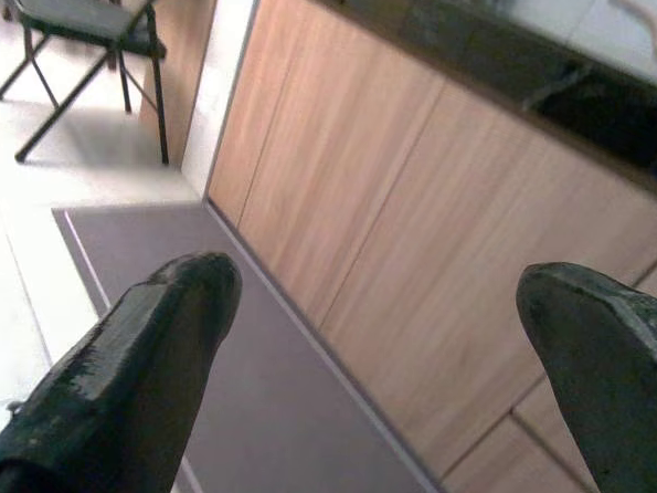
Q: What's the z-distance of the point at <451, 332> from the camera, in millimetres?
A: 839 mm
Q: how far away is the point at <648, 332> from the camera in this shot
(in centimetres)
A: 6.6 cm
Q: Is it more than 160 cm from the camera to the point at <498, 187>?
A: no
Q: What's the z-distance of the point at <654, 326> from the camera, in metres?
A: 0.067 m
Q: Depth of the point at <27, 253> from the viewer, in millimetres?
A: 1029 mm
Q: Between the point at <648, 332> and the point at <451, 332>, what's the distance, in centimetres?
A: 80.9 cm
